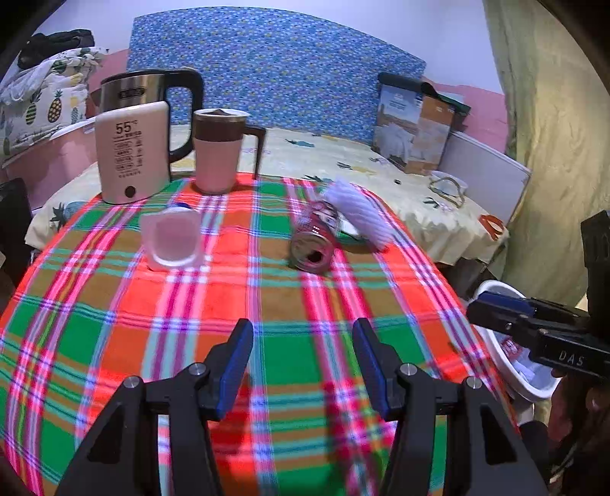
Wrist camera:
Going straight from pixel x=341, y=441 to the plaid tablecloth @ x=236, y=290 covers 6 inches.
The depth of pixel x=430, y=232 exceeds that of the plaid tablecloth @ x=236, y=290 by 19 inches.
When pixel x=371, y=414 and pixel x=487, y=268 are compared by camera distance, the farther is pixel x=487, y=268.
Of pixel x=341, y=441 and pixel x=364, y=343, the more remote from the camera is pixel x=341, y=441.
